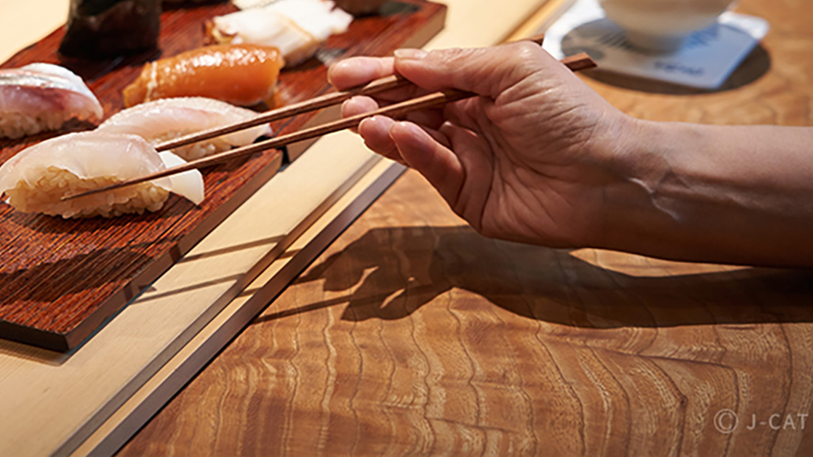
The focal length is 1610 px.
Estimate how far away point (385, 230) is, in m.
0.606
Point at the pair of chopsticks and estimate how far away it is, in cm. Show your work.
Pixel: (308, 132)
Endpoints: (61, 198), (584, 53)
Size in pixels = √((584 − 61)² + (198 − 53)²) = 543 px
True size ≈ 19.0 cm
Distance = focal length × true size / size in pixels = 1610 × 19.0 / 543 = 56.3 cm
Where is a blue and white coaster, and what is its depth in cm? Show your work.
Pixel: (672, 66)
Endpoints: (545, 36), (747, 53)
Size in pixels = √((747 − 545)² + (53 − 36)²) = 203 px
True size ≈ 9.1 cm
Distance = focal length × true size / size in pixels = 1610 × 9.1 / 203 = 72.2 cm
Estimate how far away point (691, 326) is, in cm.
55.2
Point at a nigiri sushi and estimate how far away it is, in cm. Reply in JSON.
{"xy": [90, 172], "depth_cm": 54.1}
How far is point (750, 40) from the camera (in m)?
0.732
